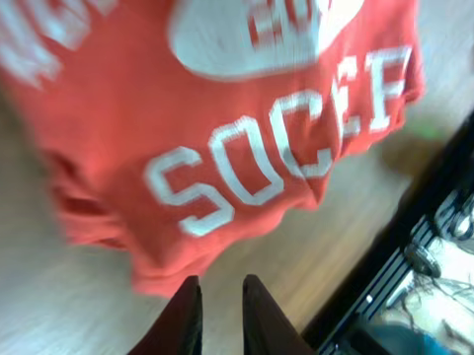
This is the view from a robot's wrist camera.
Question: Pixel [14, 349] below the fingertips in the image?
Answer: yes

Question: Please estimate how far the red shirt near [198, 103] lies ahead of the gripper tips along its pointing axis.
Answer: approx. 0.102 meters

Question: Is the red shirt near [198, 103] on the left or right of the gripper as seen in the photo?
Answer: left

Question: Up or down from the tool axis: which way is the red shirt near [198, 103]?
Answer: up

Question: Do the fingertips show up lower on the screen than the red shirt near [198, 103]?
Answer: yes

